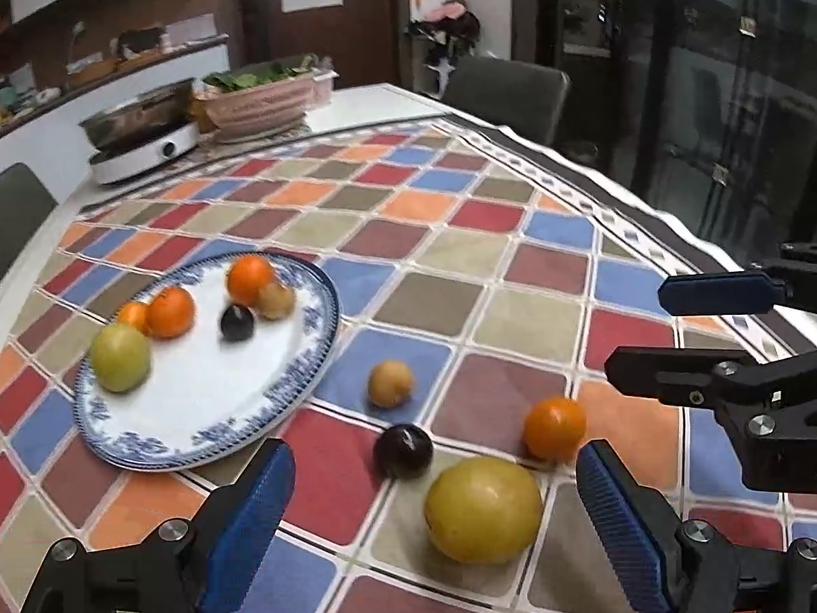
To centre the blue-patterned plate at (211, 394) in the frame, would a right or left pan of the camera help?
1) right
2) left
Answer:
2
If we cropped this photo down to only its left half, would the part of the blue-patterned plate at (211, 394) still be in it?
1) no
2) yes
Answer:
2
